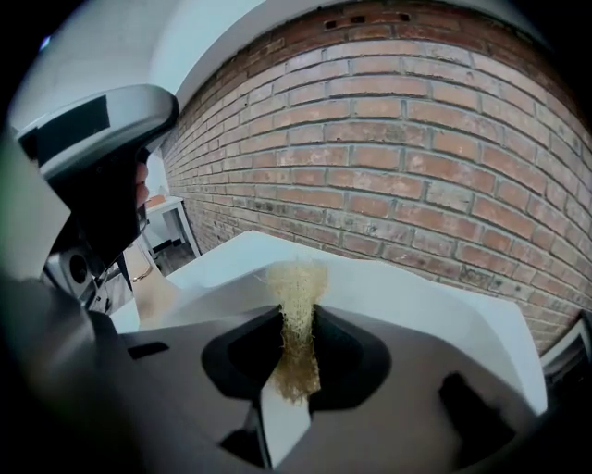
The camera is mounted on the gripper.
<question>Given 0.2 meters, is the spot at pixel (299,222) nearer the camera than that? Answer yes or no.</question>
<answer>No</answer>
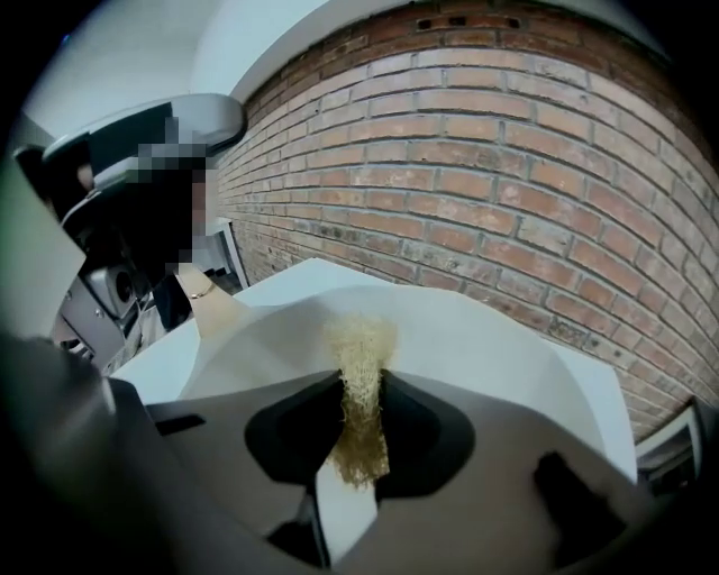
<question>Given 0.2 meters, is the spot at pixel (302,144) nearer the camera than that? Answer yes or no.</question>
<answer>No</answer>
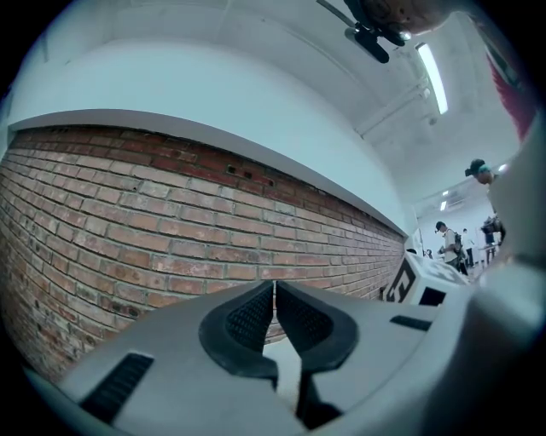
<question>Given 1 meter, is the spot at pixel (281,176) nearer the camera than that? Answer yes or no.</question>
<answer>Yes</answer>
